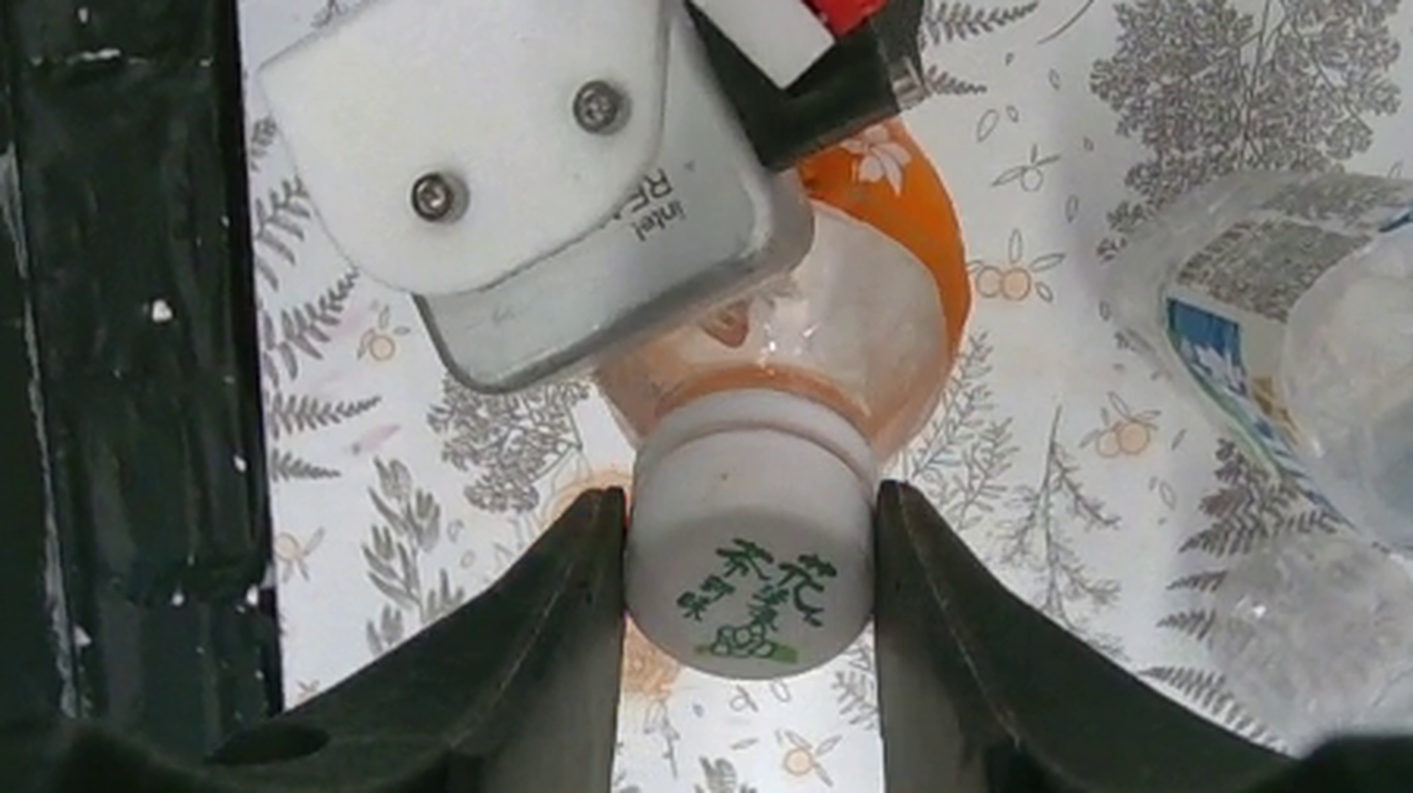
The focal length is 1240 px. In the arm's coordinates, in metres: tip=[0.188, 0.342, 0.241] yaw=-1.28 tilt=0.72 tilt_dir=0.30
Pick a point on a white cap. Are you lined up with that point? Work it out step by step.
White cap: at (750, 506)
Where the gripper would land if it went straight down: (751, 513)
Gap right in the picture ≈ 0.000 m
Gap up in the picture ≈ 0.005 m
Picture right, in the arm's axes = (cos(yaw), sin(yaw)) = (cos(-1.28), sin(-1.28)) = (0.287, -0.958)
Picture up, in the arm's axes = (-sin(yaw), cos(yaw)) = (0.958, 0.287)
Move = gap right × picture right + gap up × picture up = 0.000 × (0.287, -0.958) + 0.005 × (0.958, 0.287) = (0.005, 0.001) m
New position = tip + move = (0.188, 0.342) + (0.005, 0.001) = (0.193, 0.343) m
Distance to move = √(0.005² + 0.001²) = 0.005 m
Lined up (within 0.02 m)? 0.005 < 0.02, so yes
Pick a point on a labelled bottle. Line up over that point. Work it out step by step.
Labelled bottle: at (1329, 640)
Where the gripper would land if it went straight down: (751, 513)
Gap right in the picture ≈ 0.173 m
Gap up in the picture ≈ -0.102 m
Picture right, in the arm's axes = (cos(yaw), sin(yaw)) = (cos(-1.28), sin(-1.28)) = (0.287, -0.958)
Picture up, in the arm's axes = (-sin(yaw), cos(yaw)) = (0.958, 0.287)
Move = gap right × picture right + gap up × picture up = 0.173 × (0.287, -0.958) + (-0.102) × (0.958, 0.287) = (-0.048, -0.195) m
New position = tip + move = (0.188, 0.342) + (-0.048, -0.195) = (0.140, 0.147) m
Distance to move = √((-0.048)² + (-0.195)²) = 0.201 m
Already lined up (within 0.02 m)? 0.201 ≥ 0.02, so no
